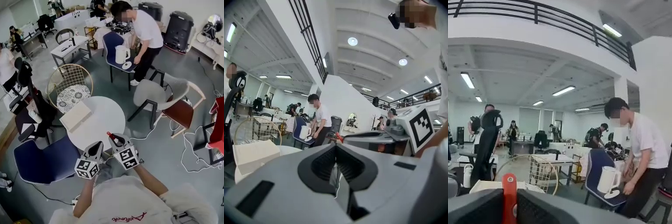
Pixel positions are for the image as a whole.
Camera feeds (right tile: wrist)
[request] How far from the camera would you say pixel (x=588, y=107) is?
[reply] 240.7 inches.
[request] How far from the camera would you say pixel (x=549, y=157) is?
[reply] 81.0 inches.
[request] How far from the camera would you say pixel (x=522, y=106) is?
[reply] 199.1 inches.
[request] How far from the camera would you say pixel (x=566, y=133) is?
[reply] 226.3 inches.
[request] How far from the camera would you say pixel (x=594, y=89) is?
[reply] 176.3 inches.
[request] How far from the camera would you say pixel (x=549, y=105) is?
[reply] 217.2 inches.
